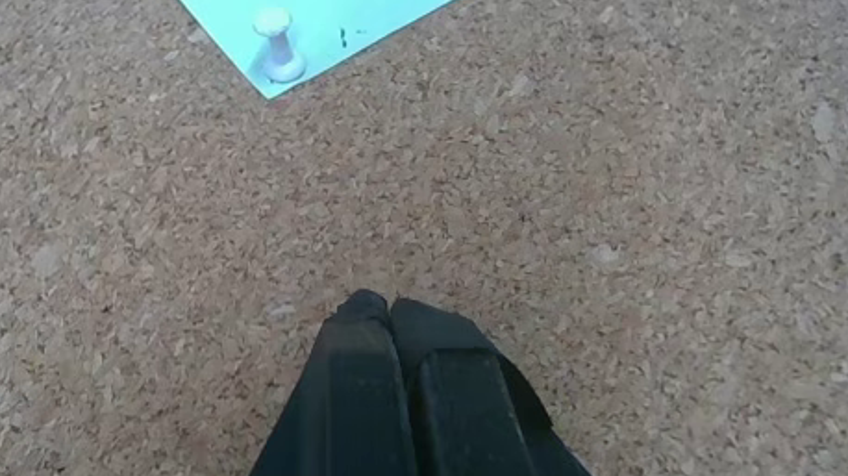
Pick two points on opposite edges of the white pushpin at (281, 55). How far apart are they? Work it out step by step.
Actual size ≈ 1.3 cm
Opposite edges: (271, 7), (287, 81)
Size in pixels = √((287 - 271)² + (81 - 7)²) = 76 px
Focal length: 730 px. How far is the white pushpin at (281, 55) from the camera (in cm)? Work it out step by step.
Depth = focal length · actual size / size in pixels = 730 · 1.3 / 76 = 12.5 cm
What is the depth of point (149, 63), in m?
0.14
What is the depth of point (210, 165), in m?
0.12
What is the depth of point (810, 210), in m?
0.11
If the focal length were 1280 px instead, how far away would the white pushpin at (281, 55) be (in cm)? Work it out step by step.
Depth = focal length · actual size / size in pixels = 1280 · 1.3 / 76 = 21.9 cm
